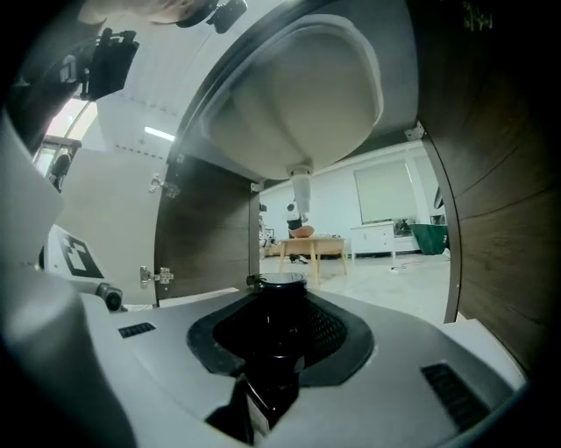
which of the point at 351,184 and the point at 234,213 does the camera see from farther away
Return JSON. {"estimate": "point at 351,184"}
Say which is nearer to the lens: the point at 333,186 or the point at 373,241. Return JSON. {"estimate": "point at 373,241"}
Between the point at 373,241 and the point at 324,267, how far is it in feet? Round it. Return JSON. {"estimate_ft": 5}
